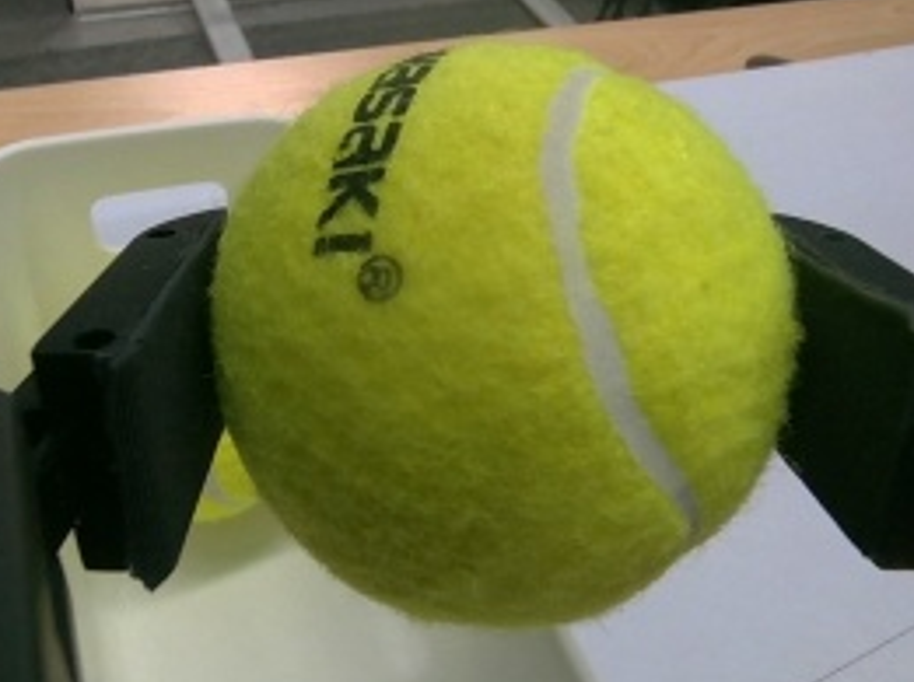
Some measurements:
### Hey, how wide's the tennis ball at [506, 337]?
around 6.7 cm

### Find the distance between the tennis ball at [506, 337] and the camera.
around 7.1 cm

